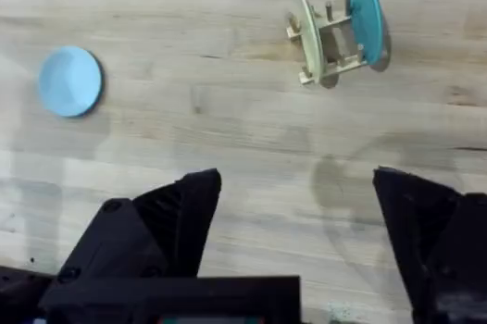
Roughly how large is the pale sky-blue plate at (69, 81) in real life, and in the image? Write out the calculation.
Physical size ≈ 11.5 cm
Edges: (71, 46), (71, 117)
Apparent size = 117 - 46 = 71 px
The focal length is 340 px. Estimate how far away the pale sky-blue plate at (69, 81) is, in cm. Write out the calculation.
Depth = focal length × physical size / apparent size = 340 × 11.5 / 71 = 55.1 cm
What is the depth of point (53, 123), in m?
0.565
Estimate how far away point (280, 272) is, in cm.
50.1
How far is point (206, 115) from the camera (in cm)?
52.2
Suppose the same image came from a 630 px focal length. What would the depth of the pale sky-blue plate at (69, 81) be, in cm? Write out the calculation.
Depth = focal length × physical size / apparent size = 630 × 11.5 / 71 = 102.0 cm
